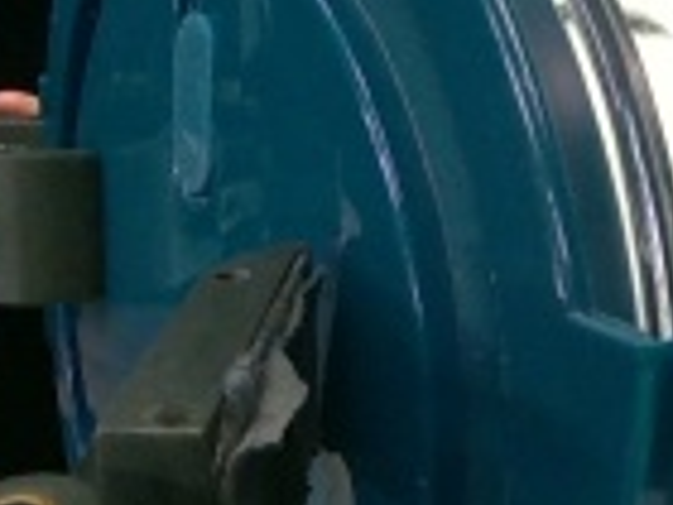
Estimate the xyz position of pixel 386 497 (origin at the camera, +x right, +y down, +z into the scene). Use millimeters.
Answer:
(5, 22, 94)

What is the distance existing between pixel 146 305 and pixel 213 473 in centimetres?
11.4

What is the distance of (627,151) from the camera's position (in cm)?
7.9

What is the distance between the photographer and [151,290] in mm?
174

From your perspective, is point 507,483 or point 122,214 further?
point 122,214

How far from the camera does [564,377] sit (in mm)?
74

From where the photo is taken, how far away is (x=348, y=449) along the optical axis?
0.326ft

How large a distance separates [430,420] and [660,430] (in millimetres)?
23

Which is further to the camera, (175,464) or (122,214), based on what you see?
(122,214)

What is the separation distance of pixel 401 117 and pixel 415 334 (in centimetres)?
1.9

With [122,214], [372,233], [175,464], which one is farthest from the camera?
[122,214]

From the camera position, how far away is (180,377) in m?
0.072

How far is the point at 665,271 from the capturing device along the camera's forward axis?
0.252 ft

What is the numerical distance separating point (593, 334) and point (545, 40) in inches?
0.95

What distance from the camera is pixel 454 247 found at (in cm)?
8.6

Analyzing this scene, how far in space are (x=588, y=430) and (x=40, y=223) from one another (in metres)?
0.128

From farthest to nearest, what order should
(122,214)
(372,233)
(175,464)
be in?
(122,214)
(372,233)
(175,464)

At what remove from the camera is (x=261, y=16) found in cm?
11.3

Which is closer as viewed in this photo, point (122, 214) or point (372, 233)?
point (372, 233)

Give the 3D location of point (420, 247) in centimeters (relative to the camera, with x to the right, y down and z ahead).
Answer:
(0.7, 0.0, 8.8)

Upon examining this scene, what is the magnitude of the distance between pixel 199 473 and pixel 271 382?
0.014 m

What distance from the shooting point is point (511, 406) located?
0.080 meters

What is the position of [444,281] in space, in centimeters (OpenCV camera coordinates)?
(0.9, 0.2, 8.7)
